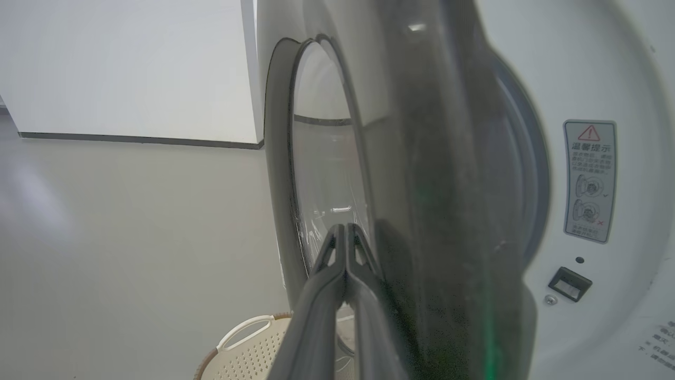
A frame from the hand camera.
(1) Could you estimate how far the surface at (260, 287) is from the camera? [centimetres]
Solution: roughly 72.5 centimetres
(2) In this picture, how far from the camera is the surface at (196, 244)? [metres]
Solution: roughly 0.847 metres
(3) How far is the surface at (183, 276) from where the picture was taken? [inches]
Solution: roughly 28.9 inches
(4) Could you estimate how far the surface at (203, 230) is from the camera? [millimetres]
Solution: roughly 911 millimetres
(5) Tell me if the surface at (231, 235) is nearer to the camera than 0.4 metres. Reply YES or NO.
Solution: NO
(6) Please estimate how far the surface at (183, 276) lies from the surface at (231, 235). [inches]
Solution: roughly 7.8 inches
